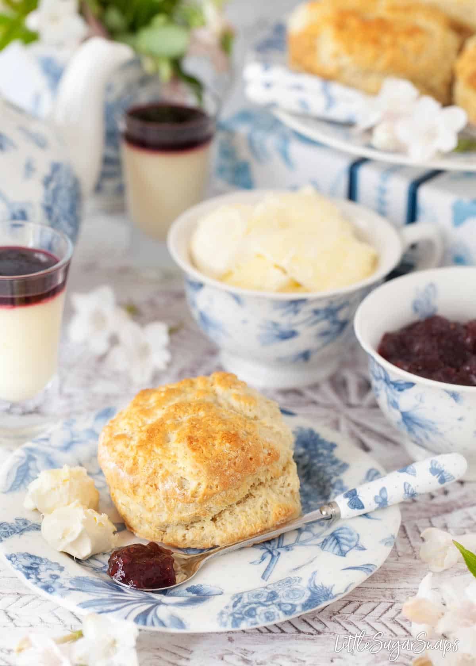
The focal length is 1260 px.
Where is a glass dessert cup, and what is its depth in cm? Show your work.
Pixel: (164, 166)
Opposite edges: (144, 268), (181, 87)
Size in the image = √((181 - 144)² + (268 - 87)²) = 185 px
Actual size ≈ 9.4 cm
Distance from the camera = focal length · actual size / size in the image = 1260 · 9.4 / 185 = 64.0 cm
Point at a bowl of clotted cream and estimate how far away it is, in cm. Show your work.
Pixel: (285, 277)
Opposite edges: (187, 299), (441, 245)
Size in the image = √((441 - 187)² + (299 - 245)²) = 260 px
Actual size ≈ 11.5 cm
Distance from the camera = focal length · actual size / size in the image = 1260 · 11.5 / 260 = 55.7 cm
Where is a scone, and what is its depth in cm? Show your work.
Pixel: (200, 462)
Opposite edges: (98, 454), (296, 470)
Size in the image = √((296 - 98)² + (470 - 454)²) = 199 px
Actual size ≈ 7.4 cm
Distance from the camera = focal length · actual size / size in the image = 1260 · 7.4 / 199 = 46.9 cm
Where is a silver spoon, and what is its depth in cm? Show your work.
Pixel: (341, 507)
Opposite edges: (123, 586), (464, 462)
Size in the image = √((464 - 123)² + (586 - 462)²) = 363 px
Actual size ≈ 13.6 cm
Distance from the camera = focal length · actual size / size in the image = 1260 · 13.6 / 363 = 47.2 cm
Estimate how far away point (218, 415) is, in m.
0.476
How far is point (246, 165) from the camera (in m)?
0.667
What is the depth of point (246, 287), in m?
0.545
